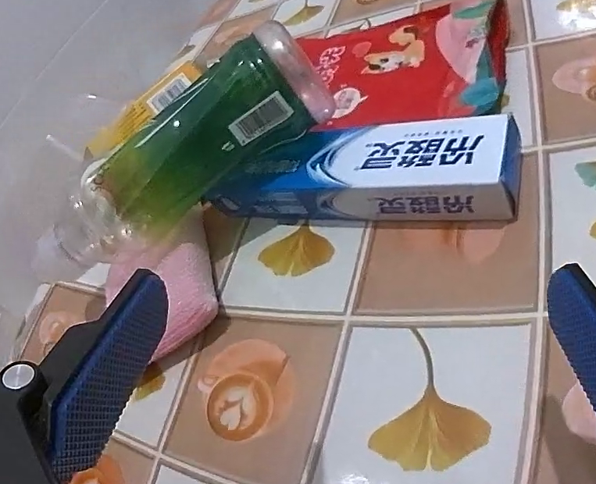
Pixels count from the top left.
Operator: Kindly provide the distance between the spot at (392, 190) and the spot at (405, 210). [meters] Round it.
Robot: 0.02 m
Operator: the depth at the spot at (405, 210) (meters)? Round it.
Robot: 0.25 m
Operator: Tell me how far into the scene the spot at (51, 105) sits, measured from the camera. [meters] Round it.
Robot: 0.48 m
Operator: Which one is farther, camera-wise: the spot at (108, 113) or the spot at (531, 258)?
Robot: the spot at (108, 113)
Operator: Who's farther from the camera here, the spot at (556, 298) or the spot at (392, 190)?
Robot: the spot at (392, 190)
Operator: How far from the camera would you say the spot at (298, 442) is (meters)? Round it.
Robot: 0.22 m
